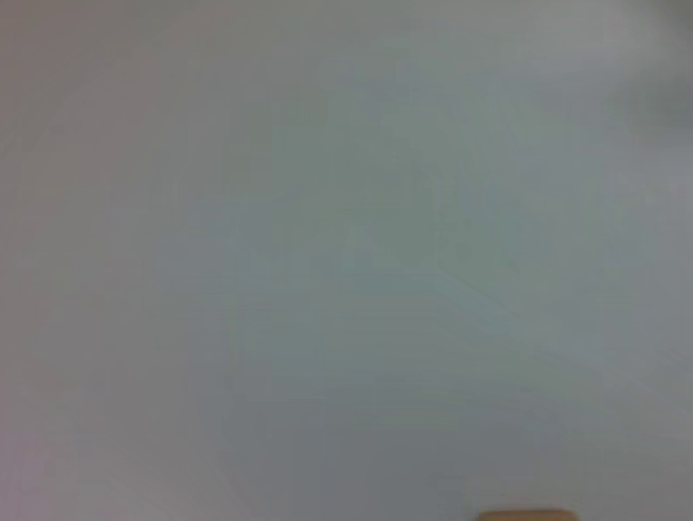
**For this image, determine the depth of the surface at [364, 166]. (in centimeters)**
22.0 centimeters.

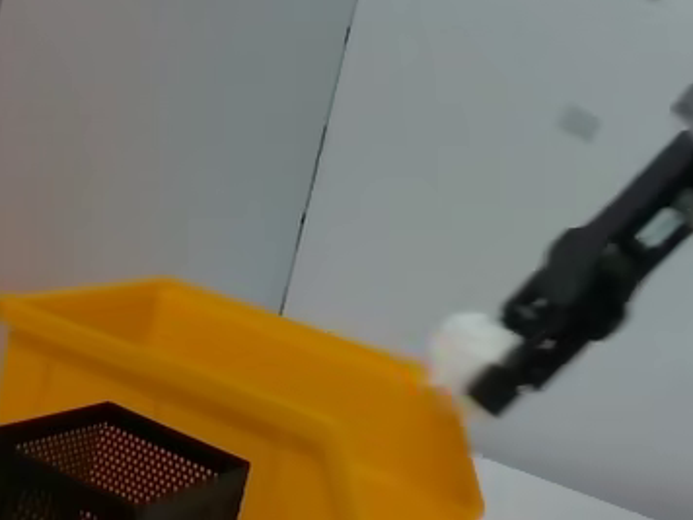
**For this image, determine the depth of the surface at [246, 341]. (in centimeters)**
64.7 centimeters.

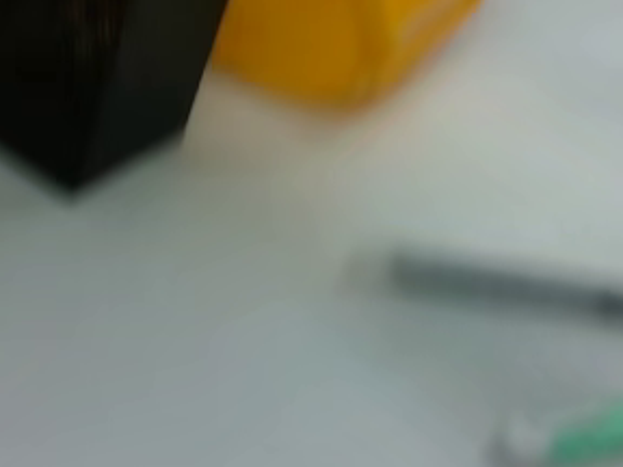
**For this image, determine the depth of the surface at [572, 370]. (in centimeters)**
48.2 centimeters.

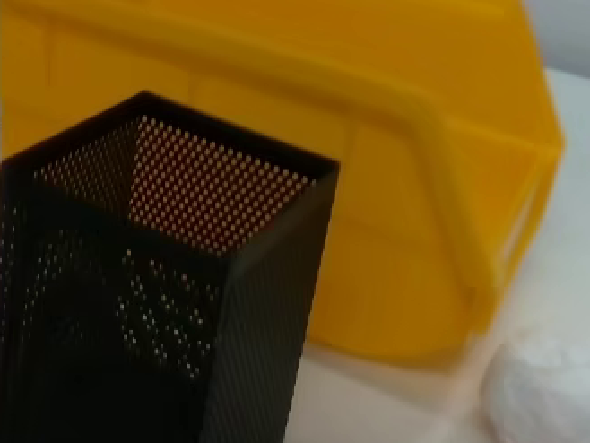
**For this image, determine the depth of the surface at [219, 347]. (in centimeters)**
28.2 centimeters.

